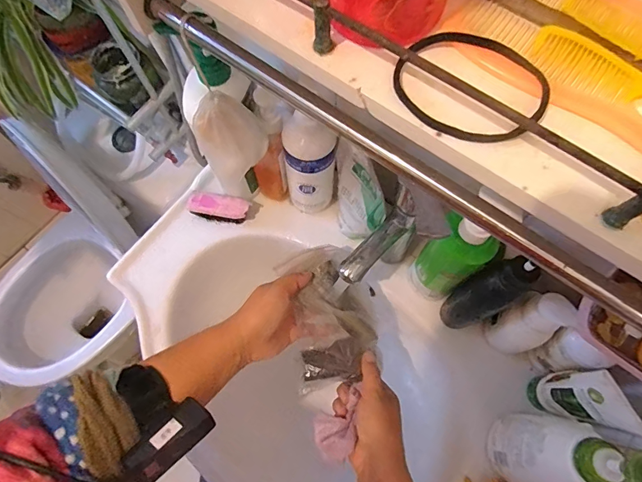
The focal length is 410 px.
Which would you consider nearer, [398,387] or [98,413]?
[98,413]

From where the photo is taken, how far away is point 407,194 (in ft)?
1.442

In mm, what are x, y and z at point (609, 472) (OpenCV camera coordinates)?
(233, 187, 323)

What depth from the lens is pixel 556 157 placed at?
0.714 ft

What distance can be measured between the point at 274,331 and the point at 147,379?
0.130m

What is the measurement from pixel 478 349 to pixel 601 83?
38.8 cm

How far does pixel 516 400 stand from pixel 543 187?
0.410m

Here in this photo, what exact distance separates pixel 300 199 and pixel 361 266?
0.162 m

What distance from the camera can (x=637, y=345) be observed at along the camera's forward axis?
1.154ft

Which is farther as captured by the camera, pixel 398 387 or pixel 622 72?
pixel 398 387

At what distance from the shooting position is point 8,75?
653 millimetres

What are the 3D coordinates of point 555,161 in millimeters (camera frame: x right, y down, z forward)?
(127, -43, 217)

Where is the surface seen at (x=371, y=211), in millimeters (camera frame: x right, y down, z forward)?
(64, -37, 516)

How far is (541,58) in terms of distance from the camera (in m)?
0.231

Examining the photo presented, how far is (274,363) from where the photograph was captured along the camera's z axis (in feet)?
1.755

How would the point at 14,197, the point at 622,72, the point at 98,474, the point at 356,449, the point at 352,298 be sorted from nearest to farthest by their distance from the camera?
the point at 622,72 < the point at 98,474 < the point at 356,449 < the point at 352,298 < the point at 14,197

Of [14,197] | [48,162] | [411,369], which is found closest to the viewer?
[411,369]

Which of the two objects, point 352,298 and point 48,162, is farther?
point 48,162

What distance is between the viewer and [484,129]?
0.222 m

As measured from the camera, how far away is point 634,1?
250 millimetres

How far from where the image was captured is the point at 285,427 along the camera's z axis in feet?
1.721

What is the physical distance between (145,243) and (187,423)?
1.097 feet

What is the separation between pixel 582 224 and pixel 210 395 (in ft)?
1.203
